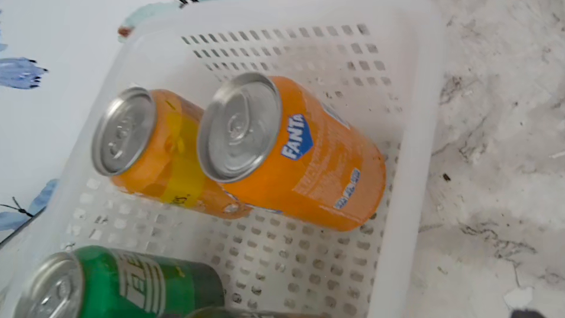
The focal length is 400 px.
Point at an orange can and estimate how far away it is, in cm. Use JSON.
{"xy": [285, 155], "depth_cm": 18.7}
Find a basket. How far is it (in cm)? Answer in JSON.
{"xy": [352, 42], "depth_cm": 23.7}
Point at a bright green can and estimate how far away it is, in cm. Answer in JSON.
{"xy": [96, 294], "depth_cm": 21.5}
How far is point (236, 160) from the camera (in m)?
0.19
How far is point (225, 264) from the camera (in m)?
0.32
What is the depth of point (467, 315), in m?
0.23
